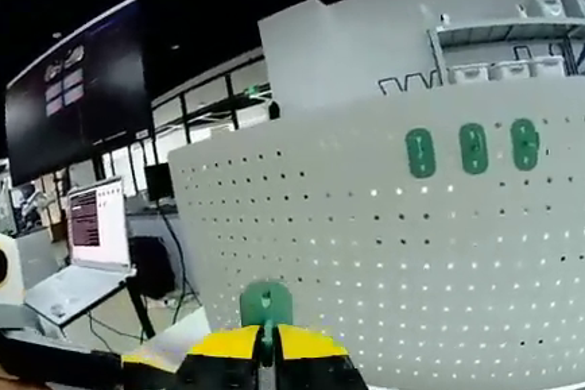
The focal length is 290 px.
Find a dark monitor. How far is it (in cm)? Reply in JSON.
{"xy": [158, 174], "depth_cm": 284.6}
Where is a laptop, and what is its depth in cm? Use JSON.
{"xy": [99, 271], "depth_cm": 67.5}
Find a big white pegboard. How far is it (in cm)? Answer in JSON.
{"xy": [413, 278], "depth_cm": 25.4}
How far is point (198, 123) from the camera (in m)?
4.601
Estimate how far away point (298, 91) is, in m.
2.720
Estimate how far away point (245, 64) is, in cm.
370.9
